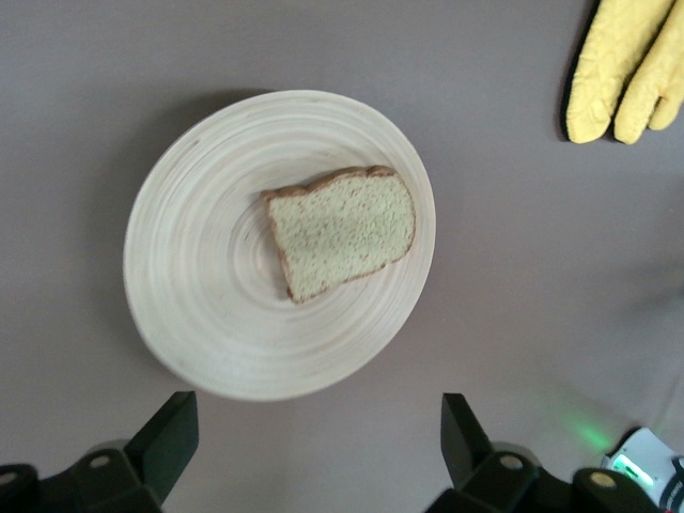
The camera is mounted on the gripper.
- Which is closer to the camera if you compare the spot at pixel column 346, row 461 and the spot at pixel column 205, row 398? Answer in a sentence.
- It's the spot at pixel column 205, row 398.
- The spot at pixel column 205, row 398 to the spot at pixel column 214, row 282, how far? Tell me briefly.
- Estimated: 5.5 inches.
- Of the two, the spot at pixel column 214, row 282 and the spot at pixel column 444, row 309, which is closest to the camera? Answer in a sentence.
- The spot at pixel column 214, row 282 is in front.
- For this image, determine the depth of the spot at pixel column 587, row 346. Answer in a sentence.
- I'd estimate 30.5 inches.
- Between the spot at pixel column 587, row 346 and the spot at pixel column 284, row 429, what's the distance? Tell me briefly.
- Roughly 23.5 inches in a straight line.
- What is the distance between the camera and the spot at pixel column 280, row 300? Tell me briefly.
- Around 17.0 inches.
- What's the z-distance of the spot at pixel column 284, row 429 from the camera? Answer in a sentence.
- The spot at pixel column 284, row 429 sits about 19.8 inches away.
